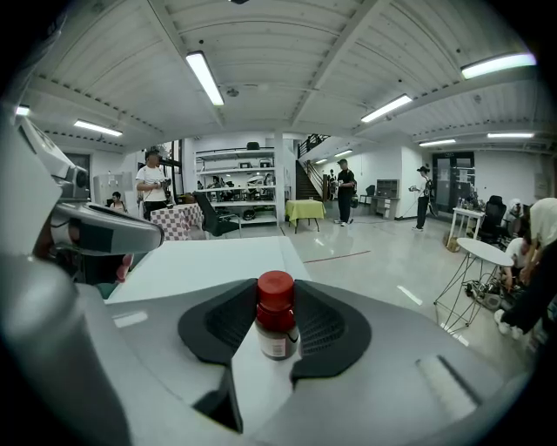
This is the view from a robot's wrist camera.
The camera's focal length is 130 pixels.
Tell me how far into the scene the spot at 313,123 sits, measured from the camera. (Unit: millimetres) 3306 mm
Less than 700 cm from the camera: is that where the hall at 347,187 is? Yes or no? yes
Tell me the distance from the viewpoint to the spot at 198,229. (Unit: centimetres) 216.3 cm
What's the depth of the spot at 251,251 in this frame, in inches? 14.8 in
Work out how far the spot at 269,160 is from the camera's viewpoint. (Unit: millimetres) 3289 mm
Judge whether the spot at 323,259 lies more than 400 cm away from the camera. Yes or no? no
